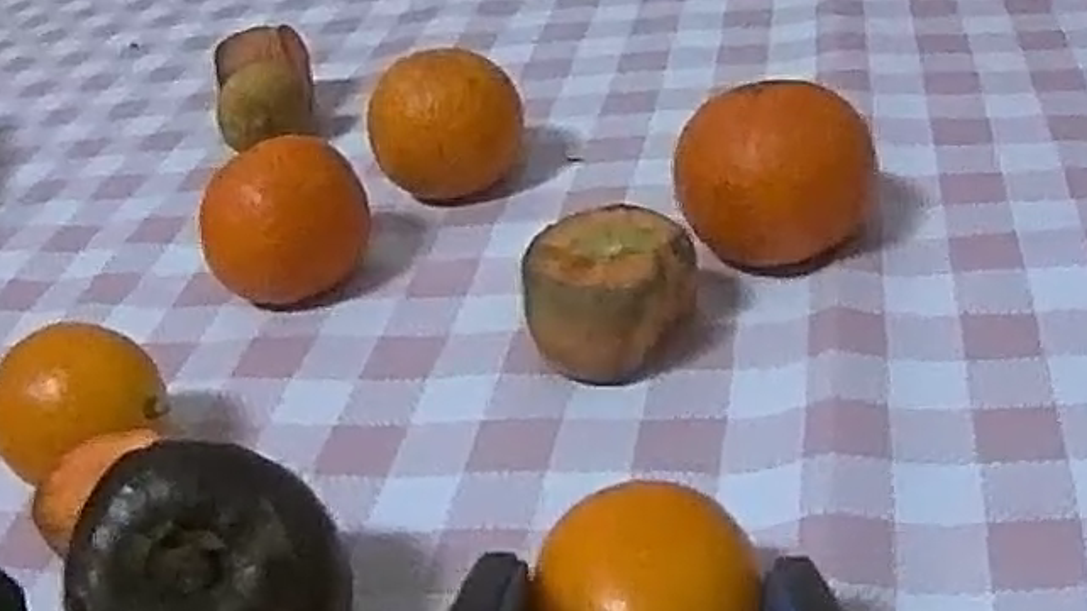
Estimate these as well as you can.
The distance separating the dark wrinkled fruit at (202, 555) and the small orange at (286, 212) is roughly 11.0 cm.
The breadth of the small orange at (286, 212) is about 3.8 cm.
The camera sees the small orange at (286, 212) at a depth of 25.7 cm.
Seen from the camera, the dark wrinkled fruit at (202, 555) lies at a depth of 16.1 cm.
